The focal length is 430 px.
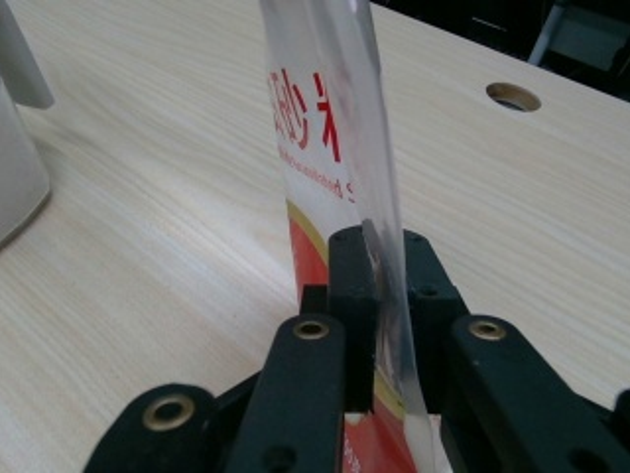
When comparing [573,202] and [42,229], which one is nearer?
[42,229]

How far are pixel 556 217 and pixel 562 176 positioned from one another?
0.157 feet

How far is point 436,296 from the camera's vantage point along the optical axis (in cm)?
7.8

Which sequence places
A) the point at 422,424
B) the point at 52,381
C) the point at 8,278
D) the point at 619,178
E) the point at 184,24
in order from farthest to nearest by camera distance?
the point at 184,24
the point at 619,178
the point at 8,278
the point at 52,381
the point at 422,424

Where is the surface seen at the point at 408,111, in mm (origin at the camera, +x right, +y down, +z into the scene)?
(74, -99, 333)

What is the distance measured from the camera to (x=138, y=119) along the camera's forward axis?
294 millimetres

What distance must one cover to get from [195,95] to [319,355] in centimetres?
29.6

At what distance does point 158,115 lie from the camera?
29.8 cm

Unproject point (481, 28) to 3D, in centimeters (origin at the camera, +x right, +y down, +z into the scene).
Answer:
(67.7, -84.4, 169.3)

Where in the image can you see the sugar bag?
(335, 127)

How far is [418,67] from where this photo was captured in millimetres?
386

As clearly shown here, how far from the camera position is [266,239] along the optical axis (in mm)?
230

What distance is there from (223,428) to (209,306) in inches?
5.66

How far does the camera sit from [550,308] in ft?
0.70

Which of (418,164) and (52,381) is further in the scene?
(418,164)

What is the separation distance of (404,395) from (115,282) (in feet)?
0.55

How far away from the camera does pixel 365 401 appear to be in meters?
0.08

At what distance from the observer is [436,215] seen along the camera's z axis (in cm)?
25.5
